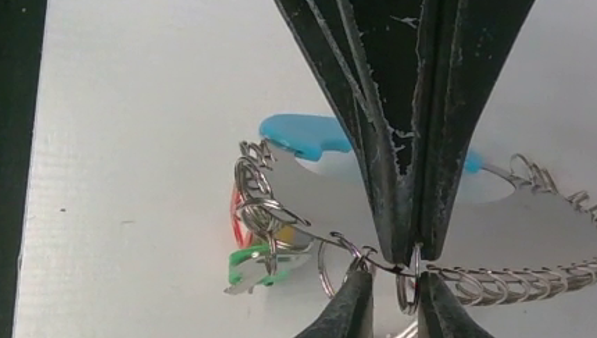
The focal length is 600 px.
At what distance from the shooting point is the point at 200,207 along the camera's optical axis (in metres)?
0.27

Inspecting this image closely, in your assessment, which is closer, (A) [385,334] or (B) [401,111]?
(B) [401,111]

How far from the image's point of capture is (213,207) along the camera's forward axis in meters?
0.27

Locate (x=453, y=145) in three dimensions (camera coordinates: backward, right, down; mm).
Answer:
(-121, 32, -5)

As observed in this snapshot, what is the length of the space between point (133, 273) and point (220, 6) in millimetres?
133

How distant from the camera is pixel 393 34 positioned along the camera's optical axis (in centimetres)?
10.5

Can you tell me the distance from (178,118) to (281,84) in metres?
0.05

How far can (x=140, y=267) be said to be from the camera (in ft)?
0.86

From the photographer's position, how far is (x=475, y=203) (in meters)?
0.28

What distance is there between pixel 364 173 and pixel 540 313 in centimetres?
17.3

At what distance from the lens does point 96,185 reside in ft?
0.89

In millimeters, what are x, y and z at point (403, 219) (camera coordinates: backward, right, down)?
(-135, 24, 11)

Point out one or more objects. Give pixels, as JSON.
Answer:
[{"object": "thin wire keyring", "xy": [531, 280]}]

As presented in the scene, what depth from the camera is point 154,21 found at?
29.9cm

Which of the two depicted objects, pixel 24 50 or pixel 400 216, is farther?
pixel 24 50

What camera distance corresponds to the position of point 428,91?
0.11m

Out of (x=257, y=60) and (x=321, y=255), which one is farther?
(x=257, y=60)

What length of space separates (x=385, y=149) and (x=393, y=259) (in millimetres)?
34
